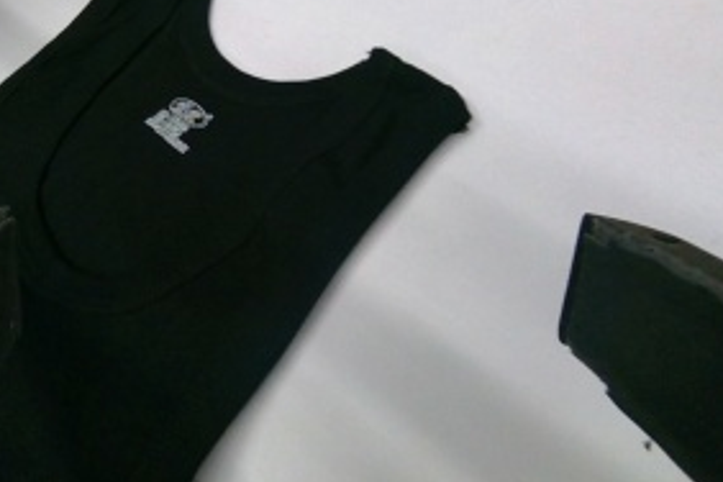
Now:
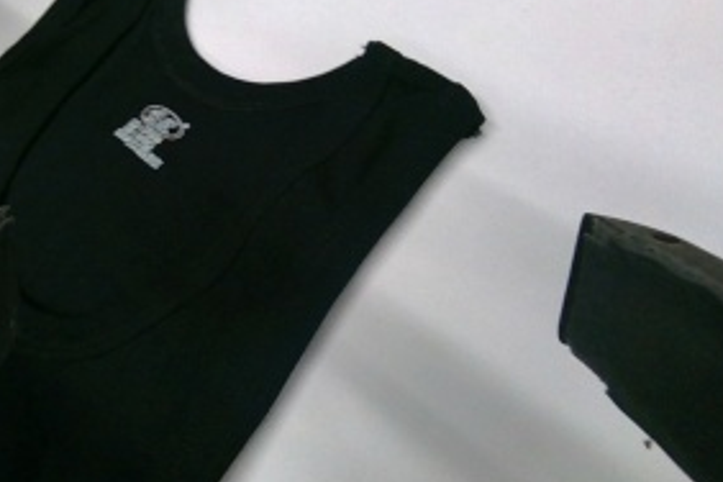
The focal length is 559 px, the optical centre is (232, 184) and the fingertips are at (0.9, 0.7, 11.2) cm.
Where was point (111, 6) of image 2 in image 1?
[142, 8]
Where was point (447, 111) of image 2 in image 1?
[439, 109]
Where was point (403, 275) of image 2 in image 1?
[396, 254]
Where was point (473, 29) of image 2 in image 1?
[464, 40]
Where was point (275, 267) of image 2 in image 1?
[286, 242]
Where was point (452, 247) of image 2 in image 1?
[440, 228]
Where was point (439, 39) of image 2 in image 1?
[435, 48]
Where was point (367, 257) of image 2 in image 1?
[364, 236]
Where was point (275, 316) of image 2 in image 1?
[284, 285]
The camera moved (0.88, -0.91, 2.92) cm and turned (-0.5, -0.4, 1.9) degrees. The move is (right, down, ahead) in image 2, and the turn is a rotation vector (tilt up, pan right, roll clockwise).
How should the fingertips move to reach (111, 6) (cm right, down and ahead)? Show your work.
Same point in image 1: (142, 8)
Lens distortion: small
Corrected for the turn = (142, 8) rotated by (0.5, 0.4, -1.9) degrees = (140, 6)
Shift in x = 140 - 111 = 29 px
Pixels from centre = 140 - 232 = -92 px
Depth = (focal length * move right - pixels from centre * move ahead) / shift = (559 * 0.88 - (-92) * 2.92) / 29 = (491.92 - (-268.64)) / 29 = 760.56 / 29 = 26.2 cm
Right of the camera = (x - centre x) * depth / focal length = (111 - 232) * 26.2 / 559 = -5.7 cm
Down from the camera = (y - centre y) * depth / focal length = (6 - 184) * 26.2 / 559 = -8.3 cm
From the fingertips = (right, down, depth) - fingertips = (-5.7, -8.3, 26.2) - (0.9, 0.7, 11.2) = (-6.6, -9.0, 15.0) cm
Would the fingertips close on that exact spot? no
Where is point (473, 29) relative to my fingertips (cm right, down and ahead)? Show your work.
Same point in image 1: (464, 40)
Lens distortion: small
Corrected for the turn = (464, 40) rotated by (0.5, 0.4, -1.9) degrees = (464, 27)
Shift in x = 464 - 473 = -9 px, too small to triangulate
Depth: about 21.4 cm
Right of the camera = (x - centre x) * depth / focal length = (473 - 232) * 21.4 / 559 = 9.2 cm
Down from the camera = (y - centre y) * depth / focal length = (29 - 184) * 21.4 / 559 = -5.9 cm
From the fingertips = (right, down, depth) - fingertips = (9.2, -5.9, 21.4) - (0.9, 0.7, 11.2) = (8.3, -6.6, 10.2) cm
Would the fingertips close on that exact spot? no
